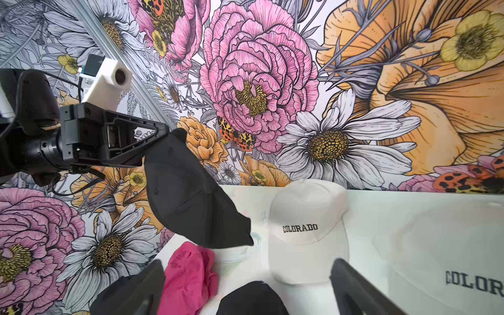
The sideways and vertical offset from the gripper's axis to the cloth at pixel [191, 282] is one hundred thirty-one millimetres to the left and three hundred twenty-three millimetres down.
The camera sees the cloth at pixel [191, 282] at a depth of four hundred nine millimetres.
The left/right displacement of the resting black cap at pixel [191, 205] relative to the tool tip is seventy-four millimetres to the left.
